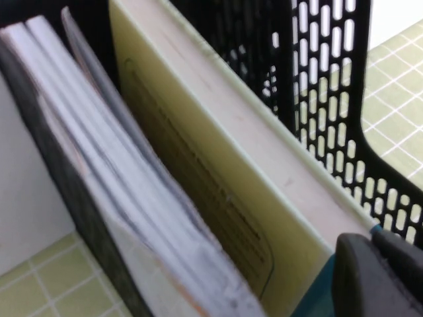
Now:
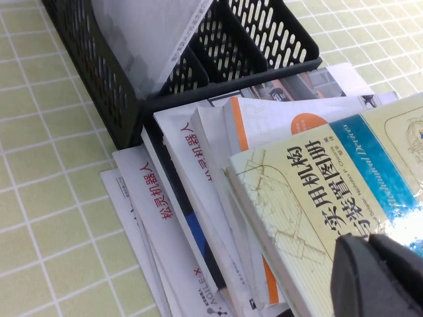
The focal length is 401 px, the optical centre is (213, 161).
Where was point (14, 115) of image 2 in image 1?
out of view
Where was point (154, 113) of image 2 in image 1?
out of view
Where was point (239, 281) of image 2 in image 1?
out of view
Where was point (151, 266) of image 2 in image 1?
out of view
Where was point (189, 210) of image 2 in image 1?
out of view
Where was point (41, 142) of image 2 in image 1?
out of view
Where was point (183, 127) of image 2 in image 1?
out of view
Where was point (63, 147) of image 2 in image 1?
out of view
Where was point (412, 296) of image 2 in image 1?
on the gripper
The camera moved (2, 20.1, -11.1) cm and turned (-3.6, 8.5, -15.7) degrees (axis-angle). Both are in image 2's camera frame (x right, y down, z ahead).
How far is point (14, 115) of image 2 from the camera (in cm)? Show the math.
In image 1: out of view, so can't triangulate
Estimated depth ≈ 44.8 cm
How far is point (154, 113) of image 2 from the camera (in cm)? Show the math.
In image 1: out of view, so can't triangulate
Estimated depth ≈ 39.6 cm
